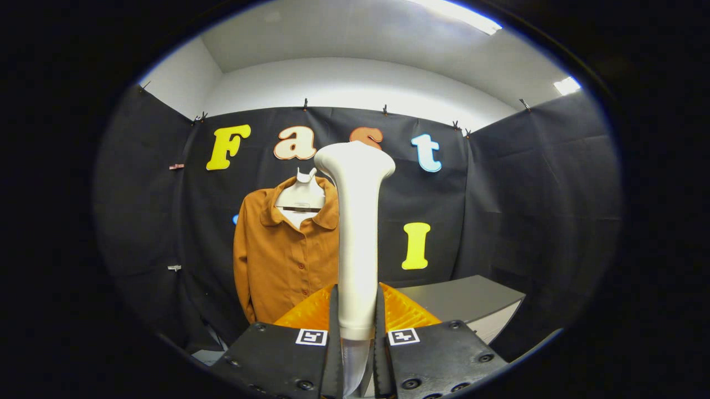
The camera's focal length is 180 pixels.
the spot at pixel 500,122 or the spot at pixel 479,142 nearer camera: The spot at pixel 500,122.
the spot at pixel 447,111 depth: 121.4 cm.
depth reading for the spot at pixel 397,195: 97.5 cm.
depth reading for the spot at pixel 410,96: 125.0 cm.
